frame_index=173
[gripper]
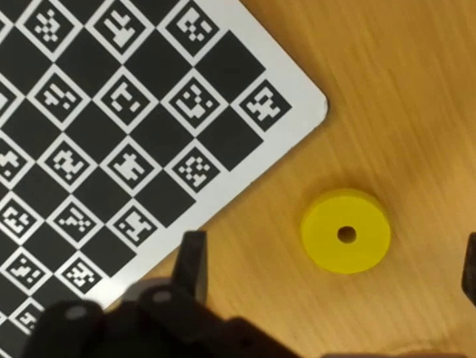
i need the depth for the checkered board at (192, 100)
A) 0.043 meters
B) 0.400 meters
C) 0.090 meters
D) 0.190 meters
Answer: D)
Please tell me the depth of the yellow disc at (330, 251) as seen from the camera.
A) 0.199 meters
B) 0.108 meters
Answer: A)
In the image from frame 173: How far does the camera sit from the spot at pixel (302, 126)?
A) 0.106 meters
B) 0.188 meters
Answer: B)
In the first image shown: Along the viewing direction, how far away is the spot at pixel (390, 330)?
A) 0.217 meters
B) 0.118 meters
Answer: A)
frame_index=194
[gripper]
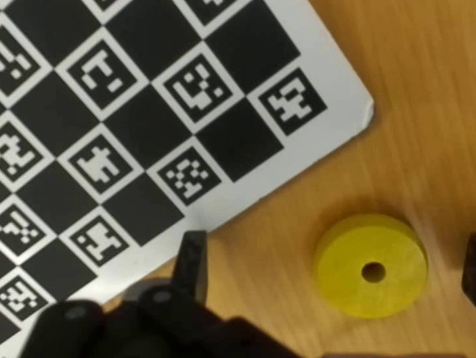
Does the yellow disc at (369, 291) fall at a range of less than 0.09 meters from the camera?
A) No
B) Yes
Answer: A)
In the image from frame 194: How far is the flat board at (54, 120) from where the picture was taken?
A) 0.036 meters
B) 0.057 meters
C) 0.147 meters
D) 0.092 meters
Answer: C)
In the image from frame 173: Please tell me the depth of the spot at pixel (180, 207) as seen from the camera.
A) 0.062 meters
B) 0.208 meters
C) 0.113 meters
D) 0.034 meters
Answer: B)
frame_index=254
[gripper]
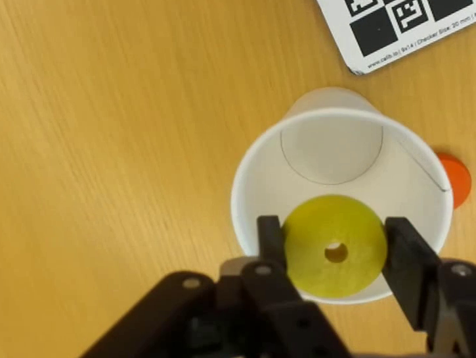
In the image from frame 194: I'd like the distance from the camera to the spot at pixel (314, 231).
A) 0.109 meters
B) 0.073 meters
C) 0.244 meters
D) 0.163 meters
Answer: D)
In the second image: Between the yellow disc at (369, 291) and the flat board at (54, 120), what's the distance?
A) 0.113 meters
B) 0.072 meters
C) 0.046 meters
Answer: A)
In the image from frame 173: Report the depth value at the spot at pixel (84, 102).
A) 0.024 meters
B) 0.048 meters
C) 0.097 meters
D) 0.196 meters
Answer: D)
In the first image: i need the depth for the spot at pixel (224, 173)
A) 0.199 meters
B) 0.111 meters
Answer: A)
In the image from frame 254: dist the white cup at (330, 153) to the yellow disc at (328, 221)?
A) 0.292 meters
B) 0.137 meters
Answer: B)
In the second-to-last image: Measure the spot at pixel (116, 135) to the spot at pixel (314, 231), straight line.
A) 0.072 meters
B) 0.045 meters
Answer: A)
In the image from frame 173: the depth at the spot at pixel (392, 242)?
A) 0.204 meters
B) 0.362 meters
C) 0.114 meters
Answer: A)
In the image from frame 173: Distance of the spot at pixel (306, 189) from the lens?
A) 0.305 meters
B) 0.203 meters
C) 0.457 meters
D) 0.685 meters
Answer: B)
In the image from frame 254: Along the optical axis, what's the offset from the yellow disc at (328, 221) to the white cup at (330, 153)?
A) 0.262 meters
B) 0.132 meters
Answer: B)
